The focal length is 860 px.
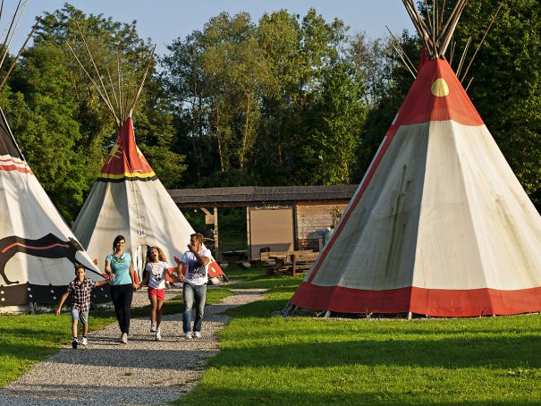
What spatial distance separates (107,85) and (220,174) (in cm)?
891

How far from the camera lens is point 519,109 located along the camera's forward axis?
33.2 meters

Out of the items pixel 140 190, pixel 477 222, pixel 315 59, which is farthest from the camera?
pixel 315 59

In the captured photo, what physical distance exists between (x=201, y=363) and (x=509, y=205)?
22.9ft

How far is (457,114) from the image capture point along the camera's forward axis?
15821 mm

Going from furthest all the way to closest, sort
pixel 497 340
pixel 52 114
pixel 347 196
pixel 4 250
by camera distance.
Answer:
pixel 52 114 > pixel 347 196 > pixel 4 250 > pixel 497 340

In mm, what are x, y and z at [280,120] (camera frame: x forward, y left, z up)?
(55517, -624, 5323)

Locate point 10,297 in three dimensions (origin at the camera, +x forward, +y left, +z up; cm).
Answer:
(1722, 527, -192)

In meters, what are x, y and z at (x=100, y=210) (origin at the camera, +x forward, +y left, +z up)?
(24.23, 4.82, -0.22)

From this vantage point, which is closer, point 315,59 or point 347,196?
point 347,196

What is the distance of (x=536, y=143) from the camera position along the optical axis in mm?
33288

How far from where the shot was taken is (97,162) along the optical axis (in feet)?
163

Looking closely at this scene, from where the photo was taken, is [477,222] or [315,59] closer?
[477,222]

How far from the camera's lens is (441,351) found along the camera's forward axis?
10719 millimetres

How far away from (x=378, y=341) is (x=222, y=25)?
1821 inches

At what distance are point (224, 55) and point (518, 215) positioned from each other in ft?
132

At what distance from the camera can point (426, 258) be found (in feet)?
47.2

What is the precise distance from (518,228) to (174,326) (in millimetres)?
6126

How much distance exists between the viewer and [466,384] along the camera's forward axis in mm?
8733

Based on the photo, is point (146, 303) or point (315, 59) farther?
point (315, 59)

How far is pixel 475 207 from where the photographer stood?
14902mm

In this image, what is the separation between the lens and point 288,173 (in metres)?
54.8

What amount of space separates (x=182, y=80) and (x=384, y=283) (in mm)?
44720
